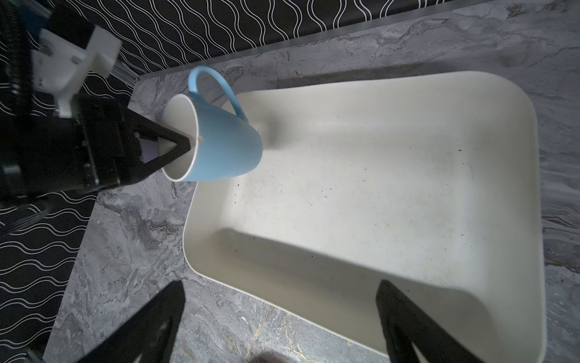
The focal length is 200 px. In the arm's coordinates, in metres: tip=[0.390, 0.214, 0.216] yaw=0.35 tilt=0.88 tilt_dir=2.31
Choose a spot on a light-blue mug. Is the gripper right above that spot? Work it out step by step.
Light-blue mug: at (224, 154)
Spot straight below the gripper: (340, 264)
Gap right in the image ≈ -0.092 m
Gap up in the image ≈ 0.108 m
Image right, in the arm's axes = (cos(yaw), sin(yaw)) = (cos(0.35), sin(0.35)) = (0.939, 0.343)
Image up, in the arm's axes = (-sin(yaw), cos(yaw)) = (-0.343, 0.939)
Move = gap right × image right + gap up × image up = -0.092 × (0.939, 0.343) + 0.108 × (-0.343, 0.939) = (-0.123, 0.070) m
Goal = tip + move = (0.390, 0.214) + (-0.123, 0.070) = (0.267, 0.284) m
Distance to move = √((-0.123)² + 0.070²) = 0.142 m
Lined up (within 0.02 m)? 0.142 ≥ 0.02, so no
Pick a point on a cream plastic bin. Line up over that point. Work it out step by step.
Cream plastic bin: at (391, 187)
Spot straight below the gripper: (340, 264)
Gap right in the image ≈ 0.073 m
Gap up in the image ≈ 0.090 m
Image right, in the arm's axes = (cos(yaw), sin(yaw)) = (cos(0.35), sin(0.35)) = (0.939, 0.343)
Image up, in the arm's axes = (-sin(yaw), cos(yaw)) = (-0.343, 0.939)
Move = gap right × image right + gap up × image up = 0.073 × (0.939, 0.343) + 0.090 × (-0.343, 0.939) = (0.038, 0.110) m
Goal = tip + move = (0.390, 0.214) + (0.038, 0.110) = (0.428, 0.324) m
Distance to move = √(0.038² + 0.110²) = 0.116 m
Lined up to begin with (within 0.02 m)? 0.116 ≥ 0.02, so no
